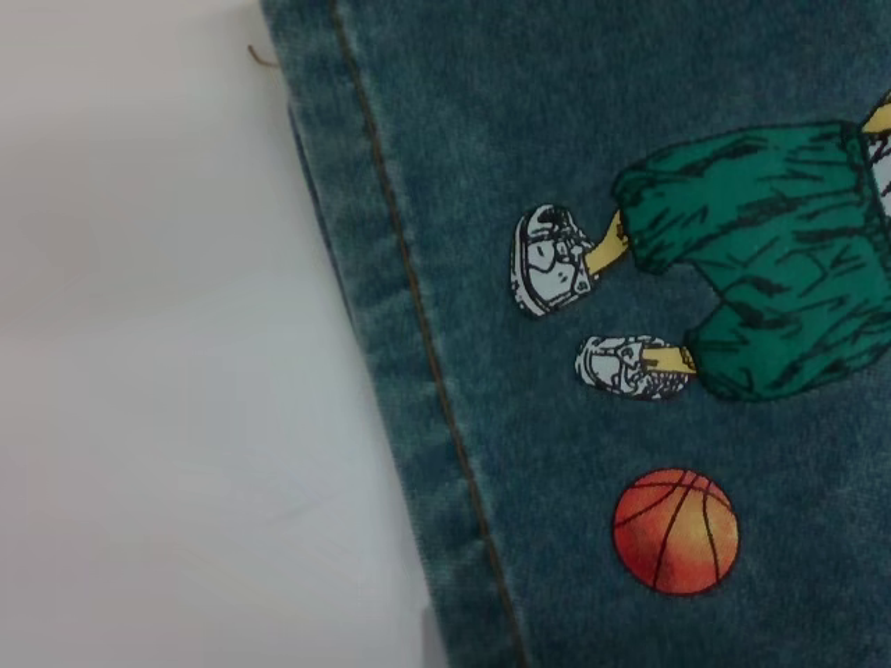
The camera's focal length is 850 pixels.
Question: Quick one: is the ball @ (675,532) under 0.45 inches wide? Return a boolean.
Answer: false

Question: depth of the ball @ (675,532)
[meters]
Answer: approx. 0.190 meters

